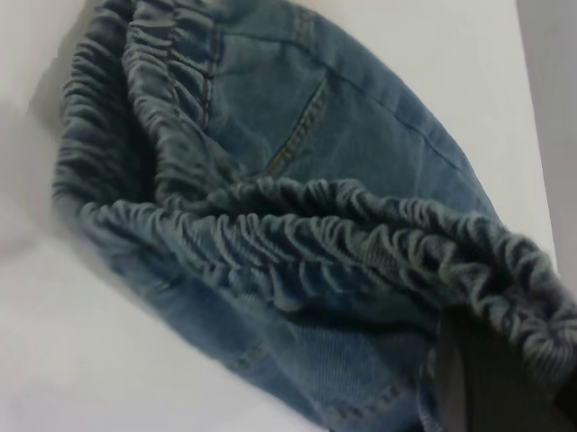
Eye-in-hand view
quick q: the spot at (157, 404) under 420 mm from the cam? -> Yes
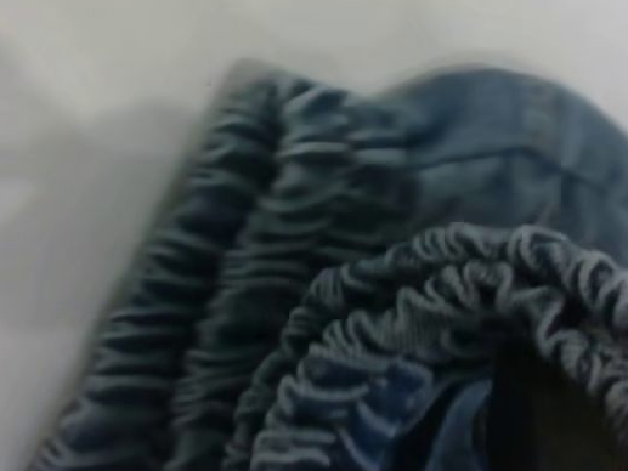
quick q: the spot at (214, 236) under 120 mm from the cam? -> No
